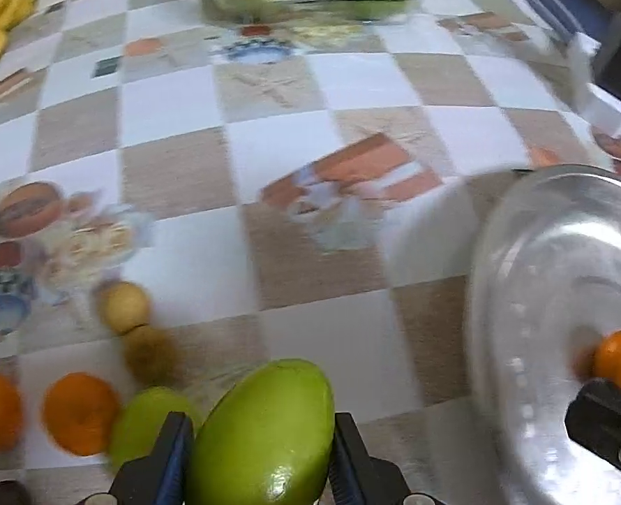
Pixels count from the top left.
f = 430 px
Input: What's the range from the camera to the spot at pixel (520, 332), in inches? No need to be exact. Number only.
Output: 8
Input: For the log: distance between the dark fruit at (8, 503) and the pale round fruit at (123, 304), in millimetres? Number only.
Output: 113
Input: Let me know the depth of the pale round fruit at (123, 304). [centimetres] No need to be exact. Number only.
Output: 18
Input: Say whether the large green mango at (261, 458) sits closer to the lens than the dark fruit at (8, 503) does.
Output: Yes.
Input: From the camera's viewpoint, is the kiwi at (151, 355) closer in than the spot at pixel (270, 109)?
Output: Yes.
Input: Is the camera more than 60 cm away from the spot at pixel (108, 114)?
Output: No.
